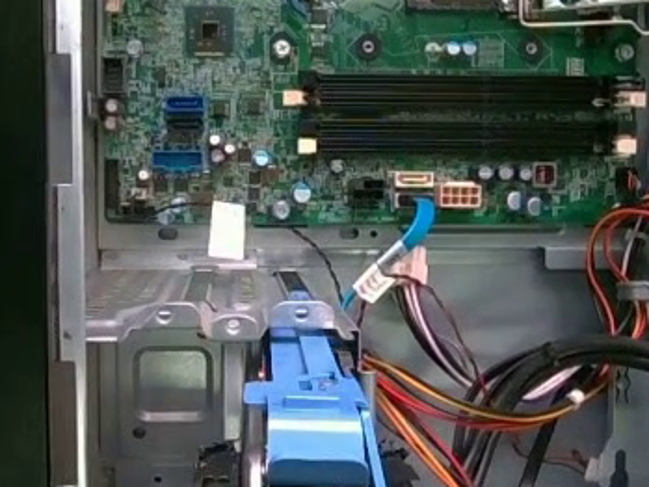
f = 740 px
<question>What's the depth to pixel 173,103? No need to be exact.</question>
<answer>32 cm.</answer>
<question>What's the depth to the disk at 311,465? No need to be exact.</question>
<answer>13 cm.</answer>
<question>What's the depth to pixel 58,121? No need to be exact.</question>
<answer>17 cm.</answer>
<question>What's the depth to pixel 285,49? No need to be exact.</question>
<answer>33 cm.</answer>
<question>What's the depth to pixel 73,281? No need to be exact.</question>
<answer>18 cm.</answer>
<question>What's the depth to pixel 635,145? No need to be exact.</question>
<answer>33 cm.</answer>
